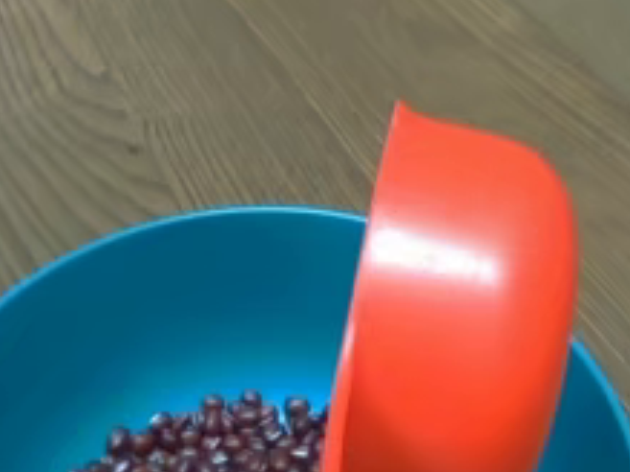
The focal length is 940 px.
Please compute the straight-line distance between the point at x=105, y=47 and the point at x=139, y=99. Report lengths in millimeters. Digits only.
53
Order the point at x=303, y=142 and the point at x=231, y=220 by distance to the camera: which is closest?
point at x=231, y=220
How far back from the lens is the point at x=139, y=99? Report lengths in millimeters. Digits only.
491
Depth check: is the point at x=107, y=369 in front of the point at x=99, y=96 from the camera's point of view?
yep
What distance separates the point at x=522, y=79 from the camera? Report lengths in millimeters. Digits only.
529
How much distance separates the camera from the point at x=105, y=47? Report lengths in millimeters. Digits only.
525
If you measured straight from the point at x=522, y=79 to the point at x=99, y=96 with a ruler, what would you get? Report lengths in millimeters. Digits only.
231
